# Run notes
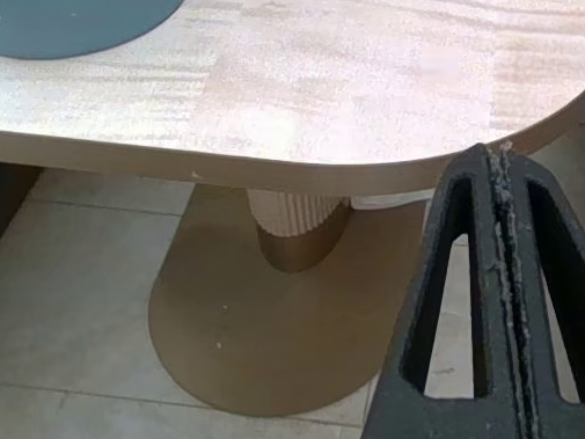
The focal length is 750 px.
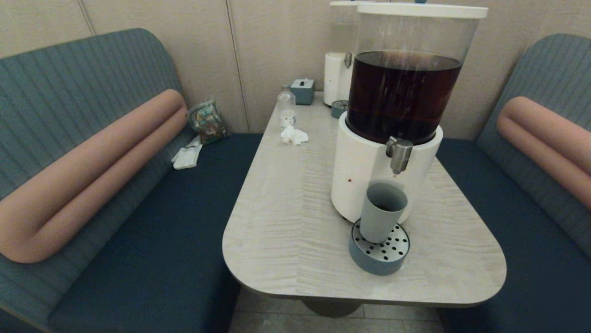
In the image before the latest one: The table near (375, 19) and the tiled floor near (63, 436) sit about 86.1 centimeters from each other.
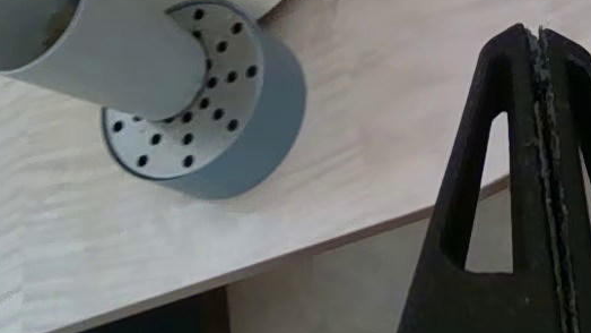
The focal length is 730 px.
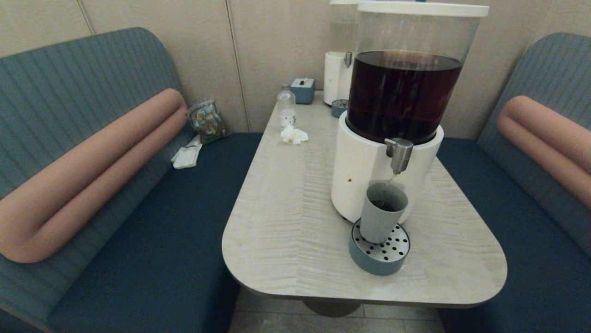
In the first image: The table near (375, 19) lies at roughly 38.3 centimeters from the camera.
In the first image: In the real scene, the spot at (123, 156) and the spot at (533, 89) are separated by 18.7 centimeters, point to point.
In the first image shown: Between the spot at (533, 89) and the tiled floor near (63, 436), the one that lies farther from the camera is the tiled floor near (63, 436).
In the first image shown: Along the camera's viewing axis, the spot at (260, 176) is 33.1 centimeters out.
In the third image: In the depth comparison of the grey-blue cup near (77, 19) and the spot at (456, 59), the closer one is the grey-blue cup near (77, 19).
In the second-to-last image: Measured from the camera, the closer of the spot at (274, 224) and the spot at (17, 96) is the spot at (274, 224).
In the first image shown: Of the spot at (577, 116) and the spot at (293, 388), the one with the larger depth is the spot at (293, 388).
